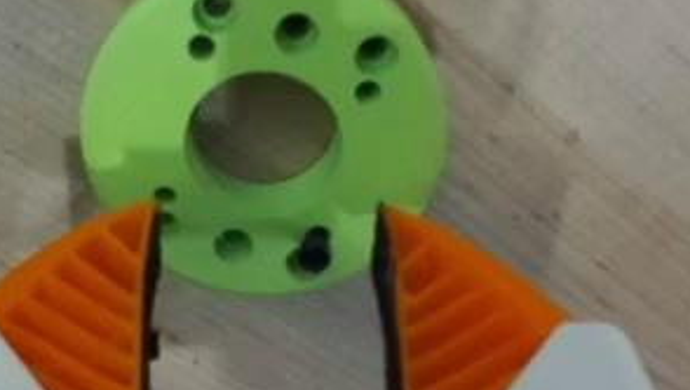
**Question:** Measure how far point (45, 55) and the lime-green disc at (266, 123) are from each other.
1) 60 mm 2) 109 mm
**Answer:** 1)

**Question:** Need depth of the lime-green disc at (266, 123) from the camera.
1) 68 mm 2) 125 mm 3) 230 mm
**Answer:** 3)

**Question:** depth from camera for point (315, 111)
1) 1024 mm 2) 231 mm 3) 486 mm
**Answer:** 2)

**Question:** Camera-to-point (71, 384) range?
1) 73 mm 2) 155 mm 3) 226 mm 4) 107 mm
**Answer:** 2)

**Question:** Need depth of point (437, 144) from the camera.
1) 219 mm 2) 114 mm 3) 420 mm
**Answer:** 1)

